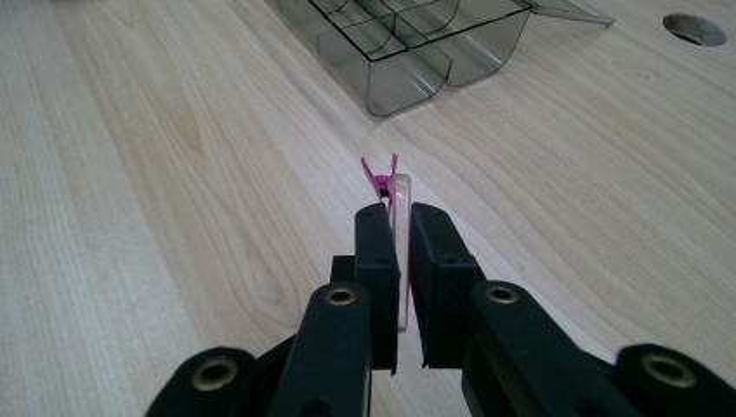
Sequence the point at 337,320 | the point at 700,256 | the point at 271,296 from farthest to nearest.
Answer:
the point at 700,256 > the point at 271,296 > the point at 337,320

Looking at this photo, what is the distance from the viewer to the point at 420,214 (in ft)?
0.310

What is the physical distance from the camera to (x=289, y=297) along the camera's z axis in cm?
16.9

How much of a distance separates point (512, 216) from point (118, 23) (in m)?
0.307

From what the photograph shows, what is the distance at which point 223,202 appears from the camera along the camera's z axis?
195 mm

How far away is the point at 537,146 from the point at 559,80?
7.3cm

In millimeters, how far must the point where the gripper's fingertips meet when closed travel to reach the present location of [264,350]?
85

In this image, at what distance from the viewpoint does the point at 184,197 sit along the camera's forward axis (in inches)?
7.69

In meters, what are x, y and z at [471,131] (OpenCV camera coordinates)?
(0.065, -0.048, 0.235)

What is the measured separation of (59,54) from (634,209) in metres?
0.373

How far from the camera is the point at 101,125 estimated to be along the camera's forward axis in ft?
0.719

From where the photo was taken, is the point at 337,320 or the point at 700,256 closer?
the point at 337,320

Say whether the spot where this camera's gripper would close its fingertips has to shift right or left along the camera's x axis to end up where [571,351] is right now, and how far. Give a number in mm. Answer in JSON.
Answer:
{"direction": "right", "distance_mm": 21}

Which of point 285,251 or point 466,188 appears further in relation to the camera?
point 466,188

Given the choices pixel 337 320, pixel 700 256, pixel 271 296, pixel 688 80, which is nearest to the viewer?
pixel 337 320

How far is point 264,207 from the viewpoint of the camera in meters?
0.195

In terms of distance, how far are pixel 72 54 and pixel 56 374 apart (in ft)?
0.707

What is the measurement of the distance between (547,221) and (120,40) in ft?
1.004

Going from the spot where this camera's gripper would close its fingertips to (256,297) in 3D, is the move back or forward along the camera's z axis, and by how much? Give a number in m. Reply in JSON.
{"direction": "forward", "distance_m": 0.055}

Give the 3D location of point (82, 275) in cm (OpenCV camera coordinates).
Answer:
(-12.9, 3.0, 16.9)

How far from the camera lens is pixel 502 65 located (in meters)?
0.264

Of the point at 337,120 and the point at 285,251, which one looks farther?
the point at 337,120

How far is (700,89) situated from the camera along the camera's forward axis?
0.892 feet

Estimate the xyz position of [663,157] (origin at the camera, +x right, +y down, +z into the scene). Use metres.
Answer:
(0.183, -0.031, 0.232)

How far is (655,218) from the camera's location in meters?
0.206

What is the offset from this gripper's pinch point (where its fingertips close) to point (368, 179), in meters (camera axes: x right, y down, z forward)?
(-0.008, -0.022, 0.096)
